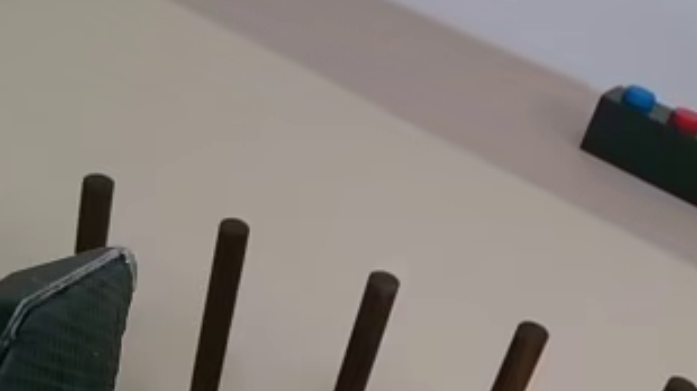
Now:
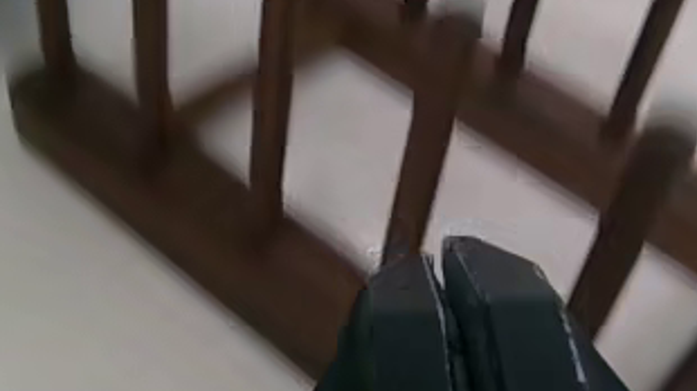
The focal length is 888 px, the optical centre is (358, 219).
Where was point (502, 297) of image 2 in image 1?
on the gripper
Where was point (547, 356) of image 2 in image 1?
on the gripper
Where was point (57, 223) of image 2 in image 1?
out of view
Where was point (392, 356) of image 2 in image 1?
on the gripper
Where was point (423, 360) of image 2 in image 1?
on the gripper
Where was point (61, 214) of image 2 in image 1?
out of view
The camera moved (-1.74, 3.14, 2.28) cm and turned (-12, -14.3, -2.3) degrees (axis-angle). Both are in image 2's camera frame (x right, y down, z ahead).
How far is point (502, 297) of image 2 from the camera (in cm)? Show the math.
Match in image 1: it moves with the camera, so can't triangulate
Estimated depth ≈ 7.8 cm
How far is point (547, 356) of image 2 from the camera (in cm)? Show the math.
Match in image 1: it moves with the camera, so can't triangulate
Estimated depth ≈ 7.1 cm
